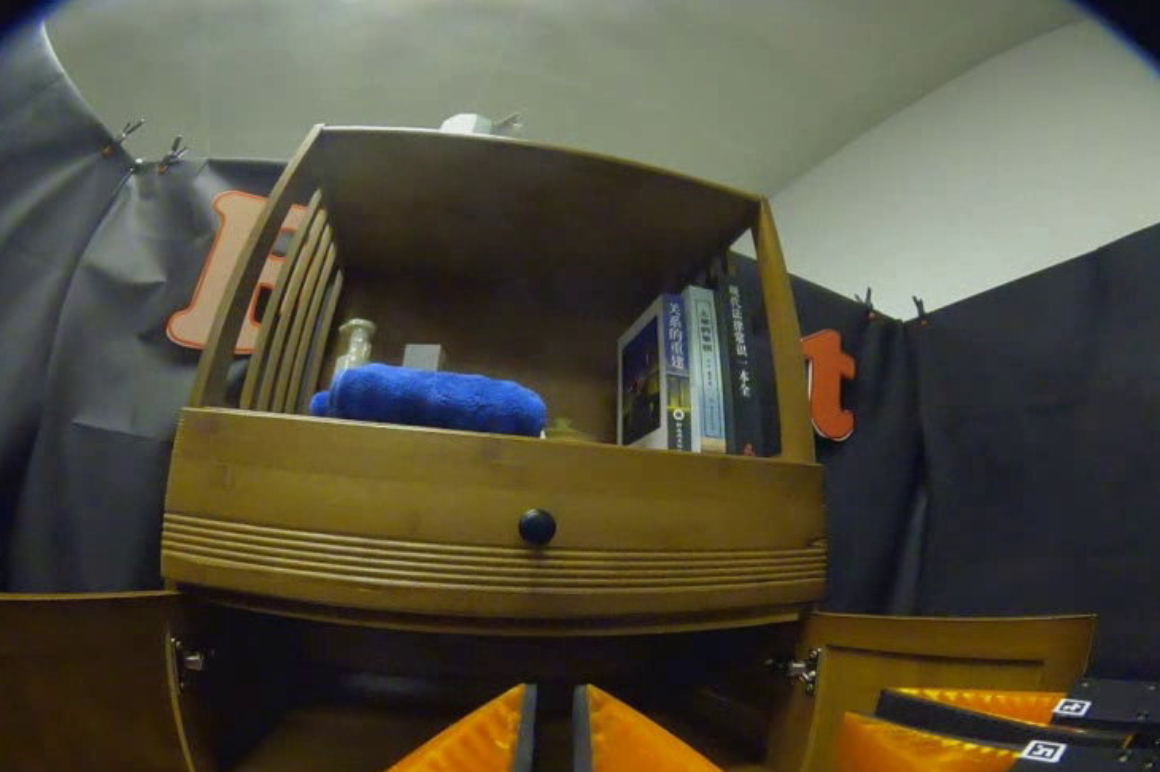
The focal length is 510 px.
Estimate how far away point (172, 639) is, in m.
0.261
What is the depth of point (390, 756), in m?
0.406
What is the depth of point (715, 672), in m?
0.529
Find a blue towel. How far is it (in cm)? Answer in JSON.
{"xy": [431, 397], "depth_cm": 39.0}
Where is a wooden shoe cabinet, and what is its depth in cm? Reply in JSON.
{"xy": [494, 547], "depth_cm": 33.9}
